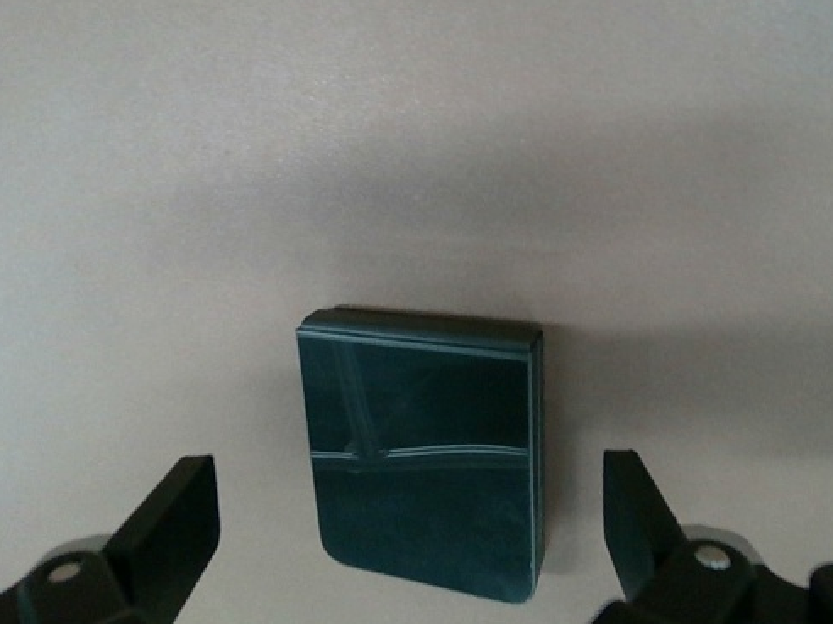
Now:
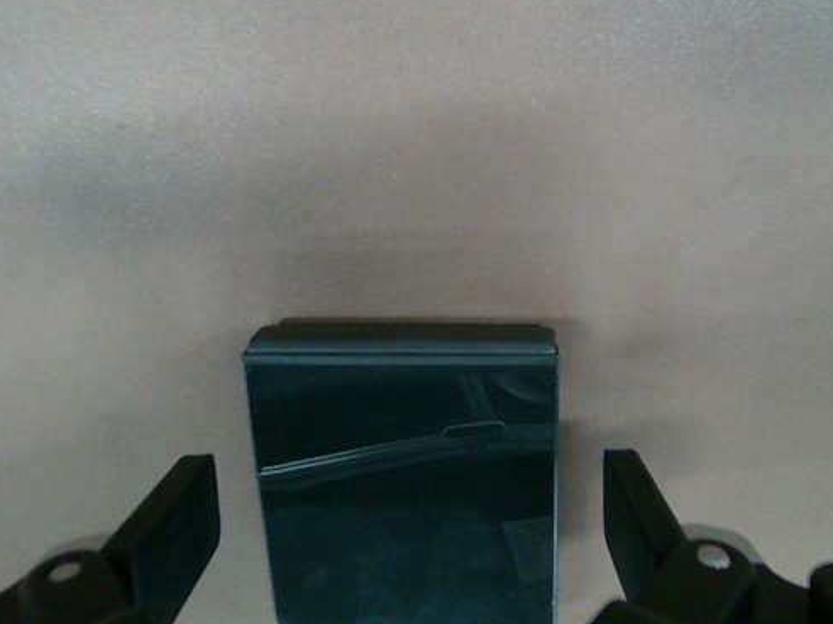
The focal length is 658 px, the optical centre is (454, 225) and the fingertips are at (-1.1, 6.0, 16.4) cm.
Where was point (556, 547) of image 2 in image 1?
[533, 519]
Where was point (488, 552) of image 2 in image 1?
[478, 514]
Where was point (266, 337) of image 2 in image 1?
[315, 318]
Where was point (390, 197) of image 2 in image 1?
[416, 211]
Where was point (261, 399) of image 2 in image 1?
[310, 368]
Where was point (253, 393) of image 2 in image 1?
[304, 362]
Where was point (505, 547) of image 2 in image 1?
[492, 512]
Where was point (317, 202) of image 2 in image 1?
[363, 213]
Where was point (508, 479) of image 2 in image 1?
[493, 455]
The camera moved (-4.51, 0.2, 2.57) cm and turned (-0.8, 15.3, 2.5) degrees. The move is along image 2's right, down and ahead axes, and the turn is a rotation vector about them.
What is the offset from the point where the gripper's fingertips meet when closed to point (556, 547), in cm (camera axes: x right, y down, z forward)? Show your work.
In image 1: (533, 519)
Lens distortion: small
With the camera's turn undone = (533, 519) rotated by (0.8, -15.3, -2.5) degrees = (369, 509)
Parallax in x = 369 - 556 = -187 px
Pixels from centre = 369 - 454 = -85 px
Depth = (focal length * move right - pixels from centre * move ahead) / parallax = (658 * (-4.51) - (-85) * 2.57) / (-187) = (-2967.58 - (-218.45)) / (-187) = -2749.13 / (-187) = 14.7 cm
Right of the camera = (x - centre x) * depth / focal length = (556 - 454) * 14.7 / 658 = 2.3 cm
Down from the camera = (y - centre y) * depth / focal length = (547 - 225) * 14.7 / 658 = 7.2 cm
Offset = (right, down, depth) - fingertips = (2.3, 7.2, 14.7) - (-1.1, 6.0, 16.4) = (3.4, 1.2, -1.7) cm
Between the fingers? maybe
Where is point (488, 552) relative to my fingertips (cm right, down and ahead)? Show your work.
In image 1: (478, 514)
Lens distortion: small
With the camera's turn undone = (478, 514) rotated by (0.8, -15.3, -2.5) degrees = (313, 512)
Parallax in x = 313 - 488 = -175 px
Pixels from centre = 313 - 454 = -141 px
Depth = (focal length * move right - pixels from centre * move ahead) / parallax = (658 * (-4.51) - (-141) * 2.57) / (-175) = (-2967.58 - (-362.37)) / (-175) = -2605.21 / (-175) = 14.9 cm
Right of the camera = (x - centre x) * depth / focal length = (488 - 454) * 14.9 / 658 = 0.8 cm
Down from the camera = (y - centre y) * depth / focal length = (552 - 225) * 14.9 / 658 = 7.4 cm
Offset = (right, down, depth) - fingertips = (0.8, 7.4, 14.9) - (-1.1, 6.0, 16.4) = (1.9, 1.4, -1.5) cm
Between the fingers? maybe
